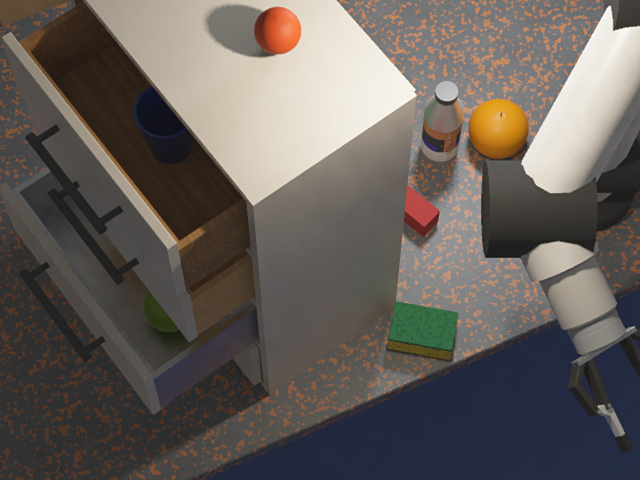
[request] Camera distance of the surface at (327, 437)?
[reply] Around 9.7 ft
[request] camera to the surface at (74, 60) distance pls
[reply] Around 6.5 ft
[request] For this image, is the camera closer to the bottle at (442, 125) or not, when compared with the ball at (277, 30)? (Y/N)
[reply] N
